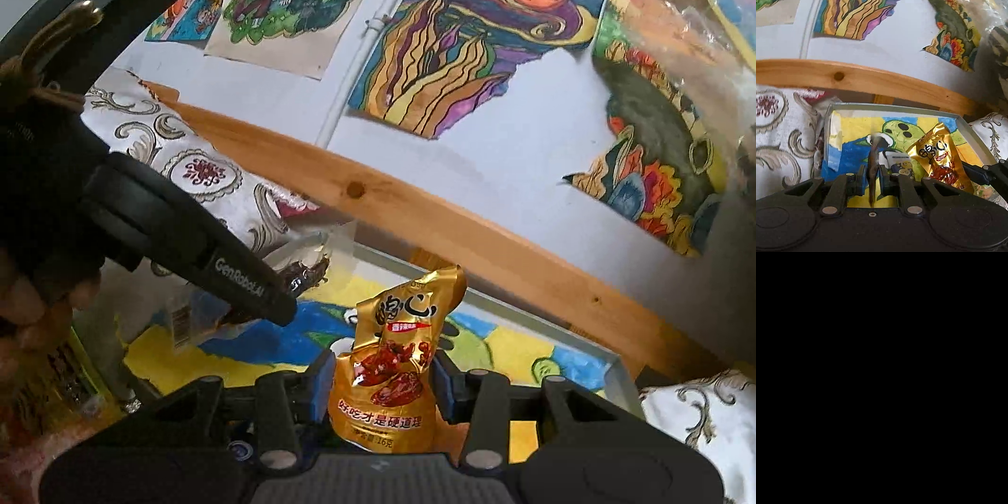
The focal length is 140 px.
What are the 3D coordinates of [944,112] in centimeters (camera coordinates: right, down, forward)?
(16.8, -3.7, 36.5)

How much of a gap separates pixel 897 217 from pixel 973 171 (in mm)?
126

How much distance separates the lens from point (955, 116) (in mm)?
380

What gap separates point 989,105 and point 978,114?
10.5 centimetres

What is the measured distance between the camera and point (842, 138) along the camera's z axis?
24.3 centimetres

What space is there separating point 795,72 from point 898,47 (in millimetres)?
253

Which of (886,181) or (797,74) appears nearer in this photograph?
(886,181)

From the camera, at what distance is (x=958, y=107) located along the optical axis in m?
0.395

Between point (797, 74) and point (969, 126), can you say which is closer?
point (797, 74)

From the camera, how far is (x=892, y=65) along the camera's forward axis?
0.355m

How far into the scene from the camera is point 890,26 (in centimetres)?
30.4

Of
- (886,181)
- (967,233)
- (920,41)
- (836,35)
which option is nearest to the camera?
(967,233)

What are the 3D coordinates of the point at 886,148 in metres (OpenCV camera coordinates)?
(0.008, 0.040, 0.255)

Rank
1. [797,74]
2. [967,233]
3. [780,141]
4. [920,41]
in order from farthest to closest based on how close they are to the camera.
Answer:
[920,41]
[797,74]
[780,141]
[967,233]

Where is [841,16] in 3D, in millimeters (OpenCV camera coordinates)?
(-90, -258, 258)

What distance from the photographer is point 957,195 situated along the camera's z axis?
2.60 inches

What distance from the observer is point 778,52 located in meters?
0.247

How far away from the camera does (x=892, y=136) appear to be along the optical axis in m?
0.283

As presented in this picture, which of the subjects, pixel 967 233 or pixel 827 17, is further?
pixel 827 17

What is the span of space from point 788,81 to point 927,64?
35.9 centimetres

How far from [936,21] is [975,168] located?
40.4cm

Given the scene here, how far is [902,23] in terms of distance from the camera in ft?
1.006

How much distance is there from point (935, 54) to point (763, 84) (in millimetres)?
444
